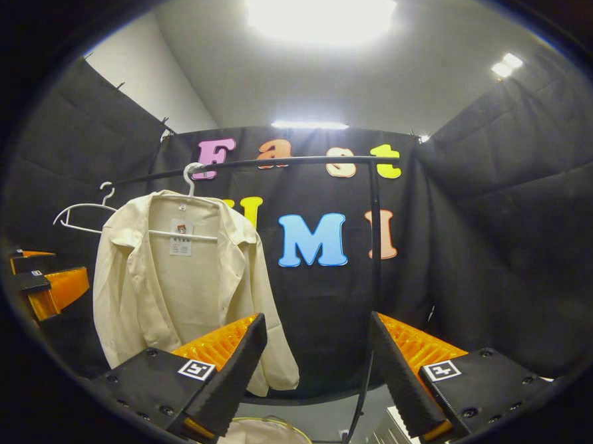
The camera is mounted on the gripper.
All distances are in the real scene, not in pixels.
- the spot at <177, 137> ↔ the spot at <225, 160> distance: 52.9 centimeters
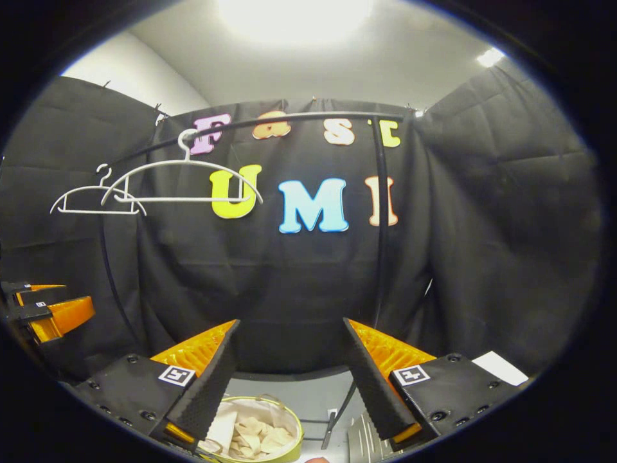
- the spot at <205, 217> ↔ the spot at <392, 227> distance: 94.9 centimeters
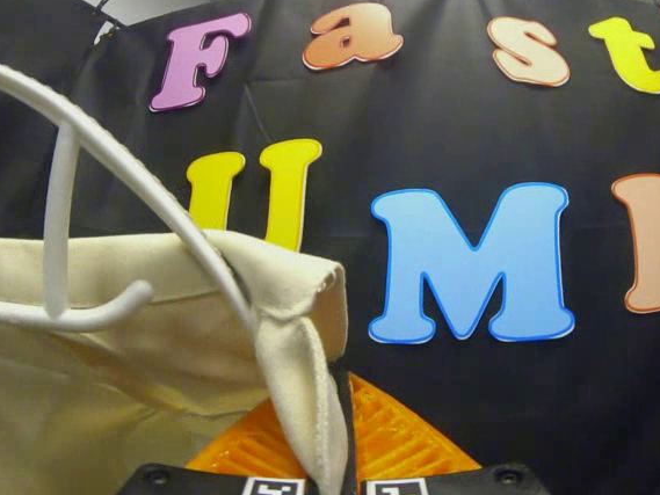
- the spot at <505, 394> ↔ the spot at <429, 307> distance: 21.7 centimeters
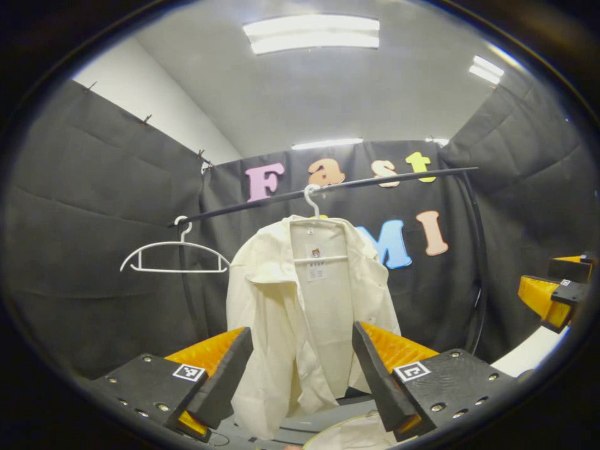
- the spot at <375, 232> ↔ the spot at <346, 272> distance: 69.9 centimeters
